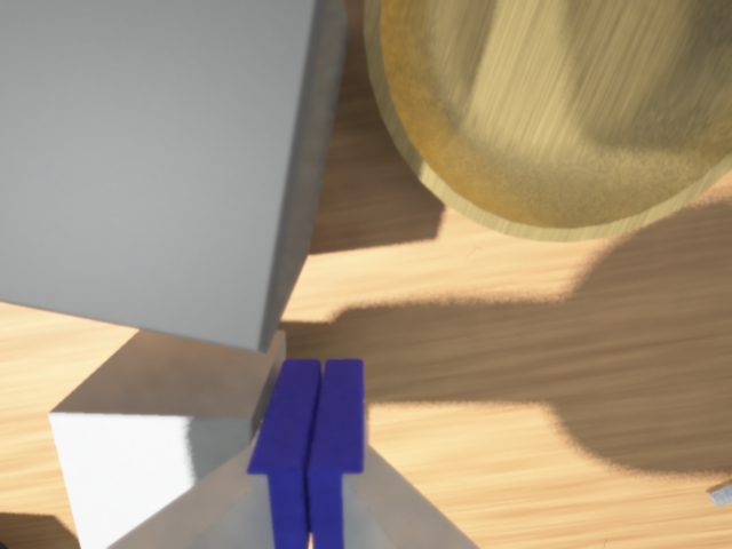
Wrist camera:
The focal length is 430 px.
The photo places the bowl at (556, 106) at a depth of 9.5 cm.
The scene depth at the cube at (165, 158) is 5.3 cm.
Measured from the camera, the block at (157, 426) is 8.2 cm away.
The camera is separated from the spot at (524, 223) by 9.0 cm.
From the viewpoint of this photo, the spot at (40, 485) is 13.5 cm away.
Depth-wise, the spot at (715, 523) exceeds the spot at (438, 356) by 2.1 cm.
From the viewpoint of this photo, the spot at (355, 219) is 10.7 cm away.
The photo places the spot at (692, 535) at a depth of 14.3 cm.
